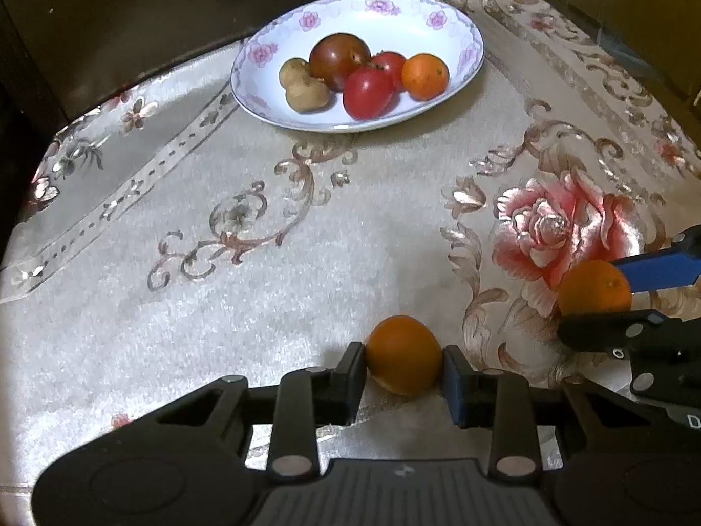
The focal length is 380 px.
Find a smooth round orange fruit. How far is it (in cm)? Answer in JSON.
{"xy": [404, 355], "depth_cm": 13.9}
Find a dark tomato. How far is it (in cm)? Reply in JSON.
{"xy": [369, 87], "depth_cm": 21.3}
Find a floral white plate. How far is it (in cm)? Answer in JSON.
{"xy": [409, 24], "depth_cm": 27.5}
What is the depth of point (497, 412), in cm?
8.1
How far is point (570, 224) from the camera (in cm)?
20.2
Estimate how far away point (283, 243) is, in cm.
20.3
